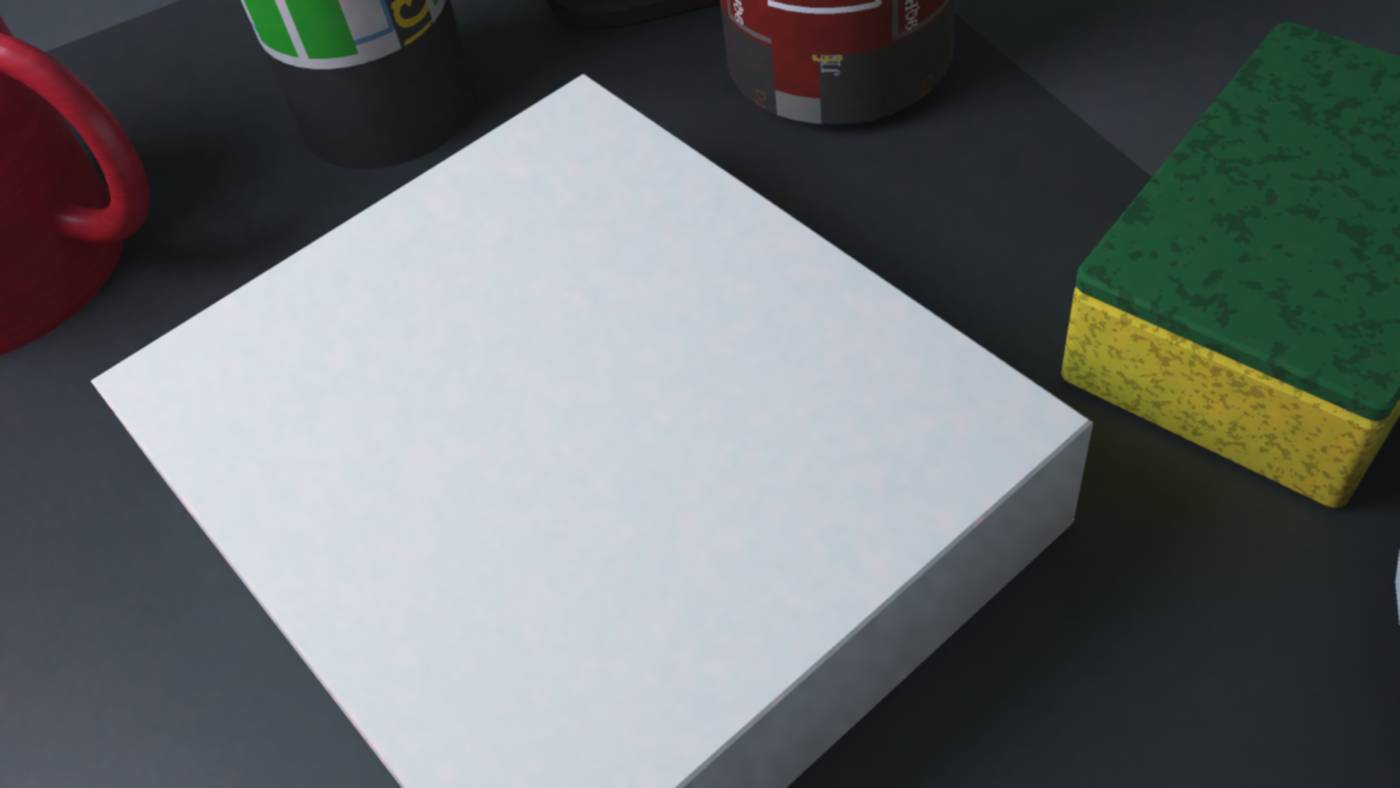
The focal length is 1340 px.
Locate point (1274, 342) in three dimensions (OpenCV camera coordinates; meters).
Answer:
(0.127, -0.011, 0.296)

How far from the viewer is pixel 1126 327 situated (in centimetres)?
31.6

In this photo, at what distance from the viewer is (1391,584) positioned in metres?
0.301

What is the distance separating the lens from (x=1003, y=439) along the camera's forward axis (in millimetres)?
287

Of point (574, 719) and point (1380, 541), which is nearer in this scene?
point (574, 719)

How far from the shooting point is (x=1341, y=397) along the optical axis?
0.287 metres

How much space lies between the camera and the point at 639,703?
258 millimetres

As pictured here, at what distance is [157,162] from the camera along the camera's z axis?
17.47 inches

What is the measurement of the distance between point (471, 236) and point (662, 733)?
0.148 metres

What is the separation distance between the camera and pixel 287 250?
410 mm

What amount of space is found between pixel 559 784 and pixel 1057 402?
13.3 cm

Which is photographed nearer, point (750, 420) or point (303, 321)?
point (750, 420)

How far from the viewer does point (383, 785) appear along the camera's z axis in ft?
0.977

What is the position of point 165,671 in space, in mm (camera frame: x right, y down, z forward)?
(-129, 67, 322)

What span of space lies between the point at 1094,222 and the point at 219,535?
248mm

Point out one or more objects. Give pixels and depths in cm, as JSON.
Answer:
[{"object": "sponge", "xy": [1263, 272], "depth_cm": 30.9}]

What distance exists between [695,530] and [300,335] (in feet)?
0.384

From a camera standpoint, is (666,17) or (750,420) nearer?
(750,420)
